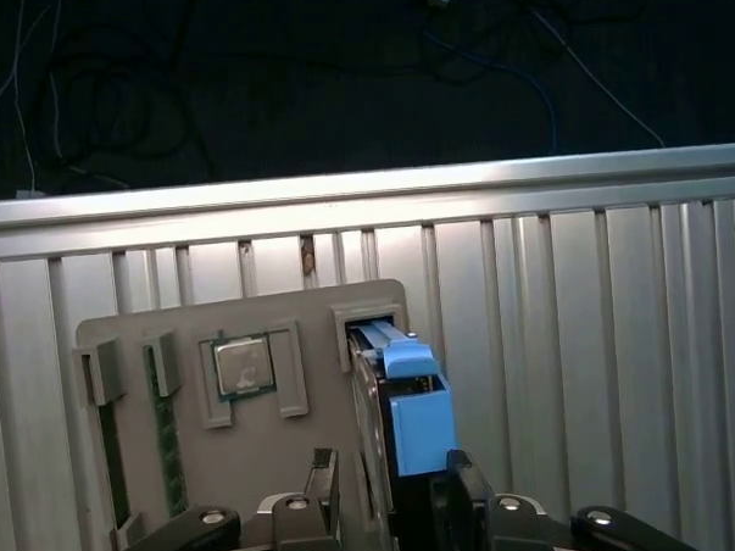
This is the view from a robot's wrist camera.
Report the depth value at the grey holder plate at (279,454). Report lengths in centimetres. 30.4 cm
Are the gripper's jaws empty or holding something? holding something
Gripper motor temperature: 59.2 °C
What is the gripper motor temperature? The gripper motor temperature is 59.2 °C.
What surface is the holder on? a grooved silver metal surface
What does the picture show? A robot gripper is at a part with a bright blue piece on a grey holder that also carries a processor chip and green circuit boards.
Ranking the disk at (394,405) and the processor chip at (244,366) by distance from the camera, which comes out farther? The processor chip
Looking at this photo, would you say the spot at (129,483) is nearer to the camera than the spot at (20,172)? Answer yes or no. Yes
